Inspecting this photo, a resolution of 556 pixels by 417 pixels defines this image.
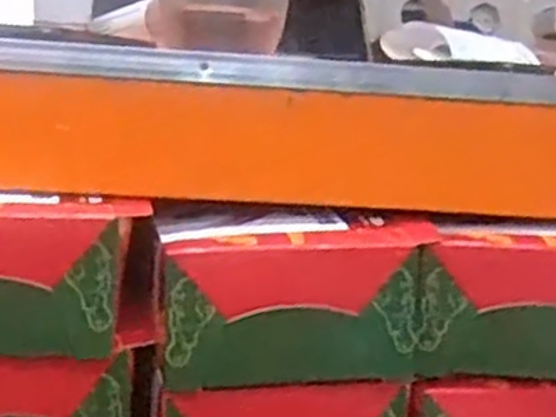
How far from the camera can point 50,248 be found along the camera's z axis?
367 millimetres

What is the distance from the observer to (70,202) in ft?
1.252

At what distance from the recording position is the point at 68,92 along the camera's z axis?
39.2 centimetres

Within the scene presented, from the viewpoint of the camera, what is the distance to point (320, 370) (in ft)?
1.324

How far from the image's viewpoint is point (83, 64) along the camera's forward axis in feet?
1.281

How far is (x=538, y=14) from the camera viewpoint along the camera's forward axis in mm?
1094

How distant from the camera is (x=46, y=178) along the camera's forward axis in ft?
1.284
